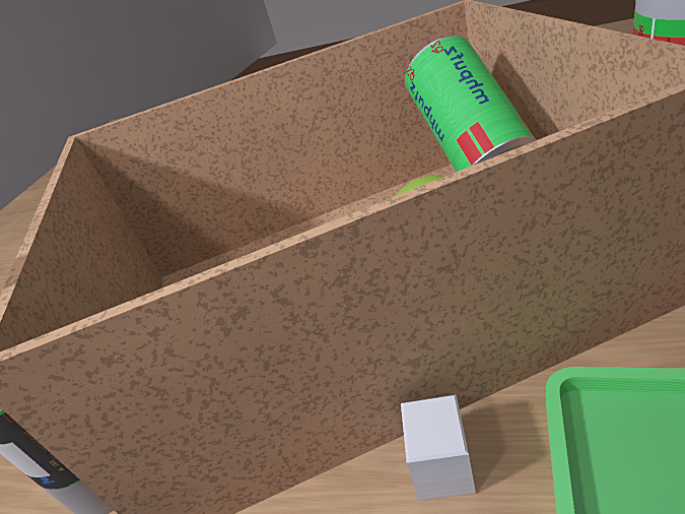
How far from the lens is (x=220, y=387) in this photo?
0.839 ft

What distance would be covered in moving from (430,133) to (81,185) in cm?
35.0

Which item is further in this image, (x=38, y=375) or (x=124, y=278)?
(x=124, y=278)

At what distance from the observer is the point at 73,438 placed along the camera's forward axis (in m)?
0.244

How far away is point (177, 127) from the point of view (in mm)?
466

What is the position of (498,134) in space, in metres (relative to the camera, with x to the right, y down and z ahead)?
(0.119, -0.093, 0.375)

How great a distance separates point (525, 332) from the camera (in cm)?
30.9

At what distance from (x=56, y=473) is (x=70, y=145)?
26.2 cm

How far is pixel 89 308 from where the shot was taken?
13.20 inches

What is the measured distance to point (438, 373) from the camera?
30.4cm

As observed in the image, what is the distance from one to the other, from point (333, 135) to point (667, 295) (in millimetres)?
331

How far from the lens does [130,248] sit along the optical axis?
1.556 feet

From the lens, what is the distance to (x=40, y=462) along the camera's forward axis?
0.977 ft

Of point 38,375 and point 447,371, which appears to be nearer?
point 38,375

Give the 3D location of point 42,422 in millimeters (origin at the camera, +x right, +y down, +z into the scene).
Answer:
(-138, 76, 234)

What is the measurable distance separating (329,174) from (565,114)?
0.241 meters
